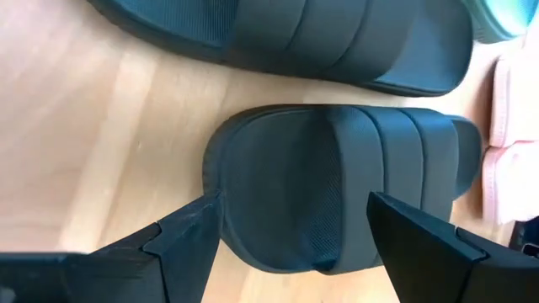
Estimate how far the smooth wide strap at 268,18 sits to the left or right of the gripper tips. [m] Round it.
Answer: Left 0.01 metres.
